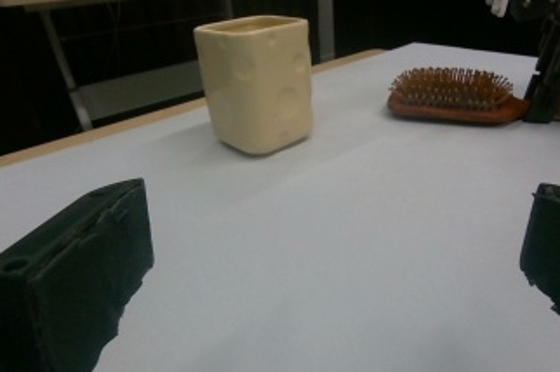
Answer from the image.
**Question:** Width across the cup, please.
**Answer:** 9.8 cm

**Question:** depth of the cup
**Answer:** 29.9 cm

